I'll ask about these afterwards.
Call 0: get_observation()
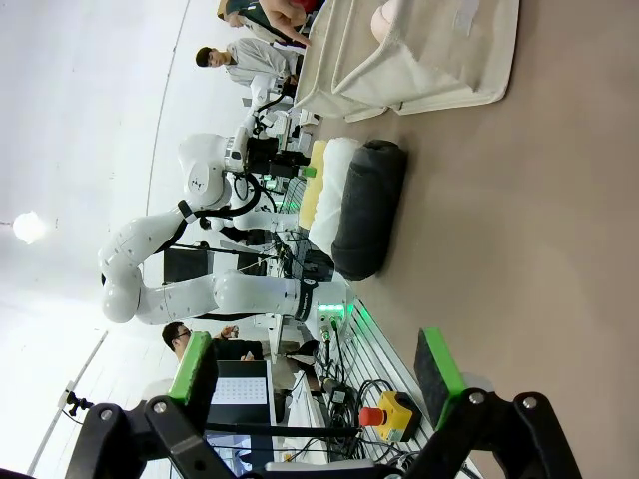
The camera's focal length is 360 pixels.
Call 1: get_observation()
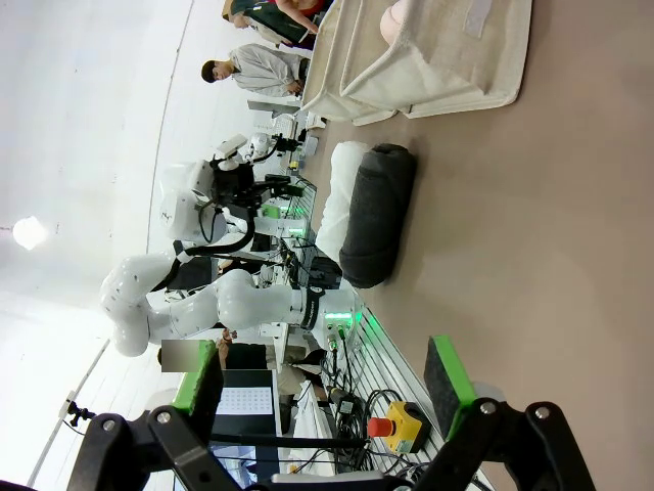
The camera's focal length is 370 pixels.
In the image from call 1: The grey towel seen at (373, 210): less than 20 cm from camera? no
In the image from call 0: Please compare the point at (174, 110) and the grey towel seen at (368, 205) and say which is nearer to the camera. the grey towel seen at (368, 205)
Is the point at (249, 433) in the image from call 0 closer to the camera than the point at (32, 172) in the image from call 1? yes
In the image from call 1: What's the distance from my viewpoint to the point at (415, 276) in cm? 48 cm
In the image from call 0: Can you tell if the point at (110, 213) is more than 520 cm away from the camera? no
